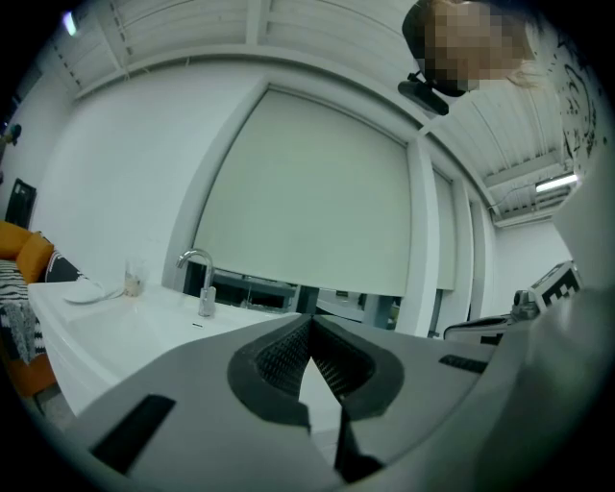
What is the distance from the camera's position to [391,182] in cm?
113.2

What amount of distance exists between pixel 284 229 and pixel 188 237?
54.6 cm

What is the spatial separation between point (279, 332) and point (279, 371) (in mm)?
22

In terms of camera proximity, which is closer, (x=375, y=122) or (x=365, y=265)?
(x=365, y=265)

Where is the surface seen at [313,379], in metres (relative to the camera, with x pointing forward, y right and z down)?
(0.294, 0.014, 0.349)

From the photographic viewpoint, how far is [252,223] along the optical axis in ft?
2.600

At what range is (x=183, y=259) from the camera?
1.270 ft

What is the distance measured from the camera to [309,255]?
864 millimetres

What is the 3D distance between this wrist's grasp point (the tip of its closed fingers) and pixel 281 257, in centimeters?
72.7

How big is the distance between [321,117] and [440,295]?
2.452 meters

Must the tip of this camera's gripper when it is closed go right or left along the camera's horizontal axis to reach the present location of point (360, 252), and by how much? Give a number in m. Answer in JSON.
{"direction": "right", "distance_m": 0.351}

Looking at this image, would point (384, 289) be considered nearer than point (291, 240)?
No

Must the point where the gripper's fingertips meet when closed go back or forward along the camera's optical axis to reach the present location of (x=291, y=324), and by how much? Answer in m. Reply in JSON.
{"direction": "back", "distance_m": 0.031}

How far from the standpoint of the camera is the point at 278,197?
2.783 feet

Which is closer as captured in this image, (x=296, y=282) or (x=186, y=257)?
(x=186, y=257)

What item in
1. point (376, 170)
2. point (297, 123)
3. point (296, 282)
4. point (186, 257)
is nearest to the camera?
point (186, 257)

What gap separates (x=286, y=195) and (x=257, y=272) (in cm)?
49.1

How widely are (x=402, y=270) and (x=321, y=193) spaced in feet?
2.904

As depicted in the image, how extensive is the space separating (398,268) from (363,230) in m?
0.447

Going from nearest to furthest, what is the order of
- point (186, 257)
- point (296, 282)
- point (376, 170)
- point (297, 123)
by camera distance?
1. point (186, 257)
2. point (296, 282)
3. point (297, 123)
4. point (376, 170)

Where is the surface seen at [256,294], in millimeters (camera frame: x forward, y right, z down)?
(1273, -489, 473)

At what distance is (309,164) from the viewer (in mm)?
930

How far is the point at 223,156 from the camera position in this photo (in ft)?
2.533

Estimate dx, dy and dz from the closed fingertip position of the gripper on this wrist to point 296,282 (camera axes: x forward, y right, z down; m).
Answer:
(0.716, -0.078, 0.168)

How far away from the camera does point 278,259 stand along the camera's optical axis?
811 millimetres

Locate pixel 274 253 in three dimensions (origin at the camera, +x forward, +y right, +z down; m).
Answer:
(0.809, -0.193, 0.052)

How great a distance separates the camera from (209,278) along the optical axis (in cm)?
48.7
